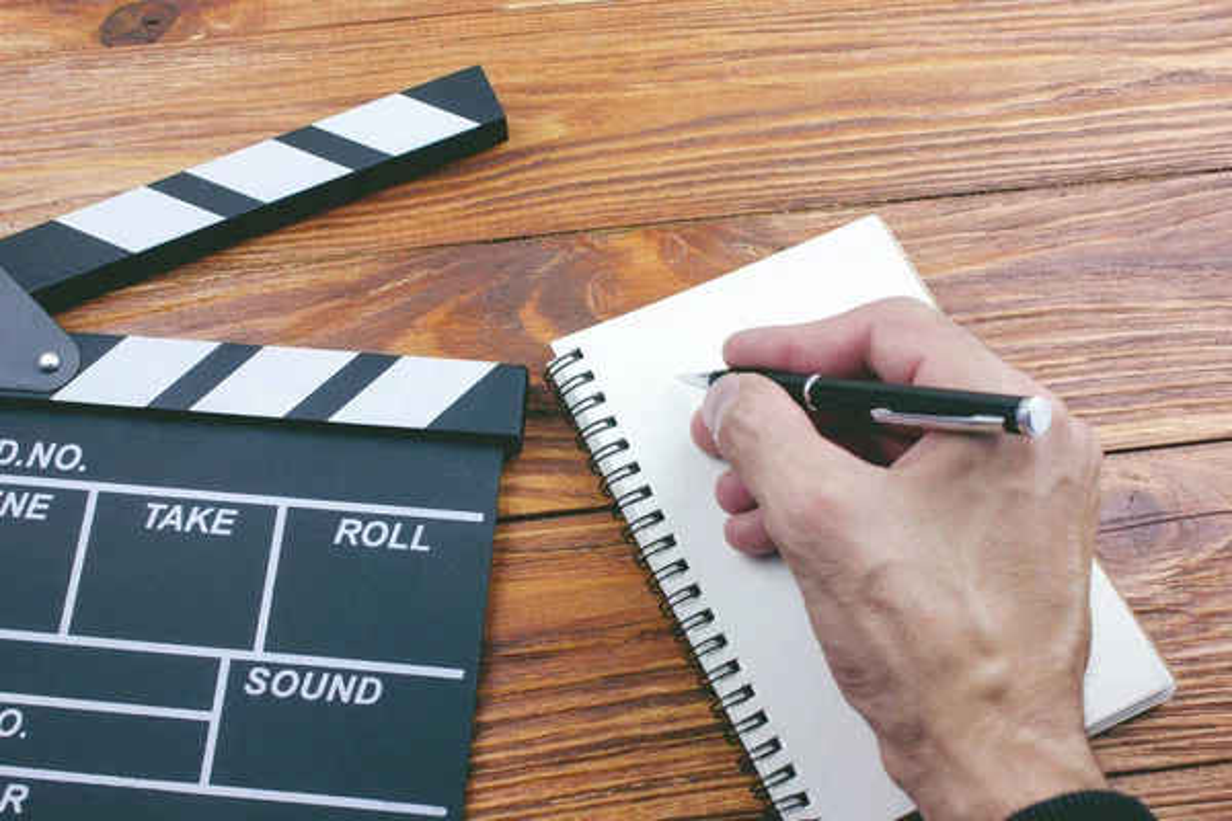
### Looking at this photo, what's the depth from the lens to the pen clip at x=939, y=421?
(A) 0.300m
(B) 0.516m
(B)

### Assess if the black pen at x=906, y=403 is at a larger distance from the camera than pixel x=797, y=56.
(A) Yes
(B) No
(B)

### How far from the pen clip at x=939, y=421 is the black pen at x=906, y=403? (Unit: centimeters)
1.4cm

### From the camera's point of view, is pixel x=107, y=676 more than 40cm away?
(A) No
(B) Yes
(B)

